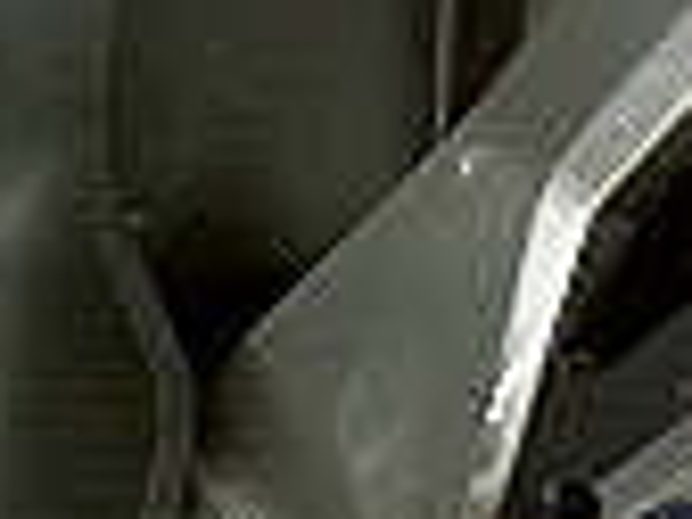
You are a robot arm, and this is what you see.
Which is nearer to us in this shot, the point at (86, 70) or the point at (506, 514)?
The point at (506, 514)

The point at (308, 424) — depth (centimetres)?
~16.1 cm

The point at (341, 259) is less than 35 cm from camera, true? Answer yes or no.
Yes

What's the range from the camera to the point at (20, 275) (centimetres)?
~16.2 cm

What's the distance from my viewpoint to the point at (432, 185) (centimetres)?
~16.0 cm

How far is the point at (20, 275) located from the point at (341, 259) (centimetres)?
~7.4 cm

distance from the point at (506, 514) to the point at (432, 185) (centimetres)?
~6.8 cm

